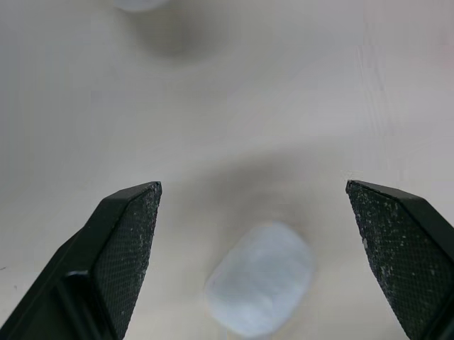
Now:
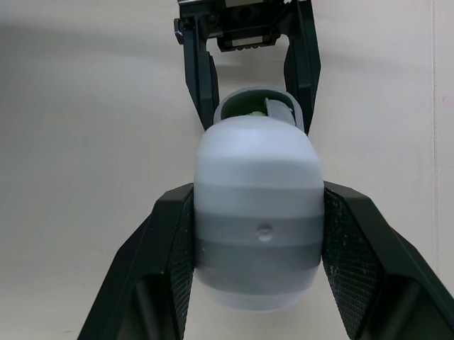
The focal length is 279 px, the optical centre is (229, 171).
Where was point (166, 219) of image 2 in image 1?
on the gripper
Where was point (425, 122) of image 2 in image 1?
out of view
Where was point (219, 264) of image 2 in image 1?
moved
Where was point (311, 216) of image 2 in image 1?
moved
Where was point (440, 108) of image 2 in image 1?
out of view
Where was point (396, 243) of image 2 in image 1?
on the gripper
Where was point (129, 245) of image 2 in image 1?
on the gripper
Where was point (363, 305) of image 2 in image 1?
on the gripper
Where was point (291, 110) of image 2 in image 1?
out of view
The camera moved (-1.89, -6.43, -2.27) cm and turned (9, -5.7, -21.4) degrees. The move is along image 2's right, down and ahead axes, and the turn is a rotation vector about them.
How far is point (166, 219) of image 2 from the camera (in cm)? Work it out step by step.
Same point in image 1: it moves with the camera, so can't triangulate
Depth ~ 6.9 cm
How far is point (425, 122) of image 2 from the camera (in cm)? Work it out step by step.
Same point in image 1: out of view, so can't triangulate
Depth ~ 23.2 cm
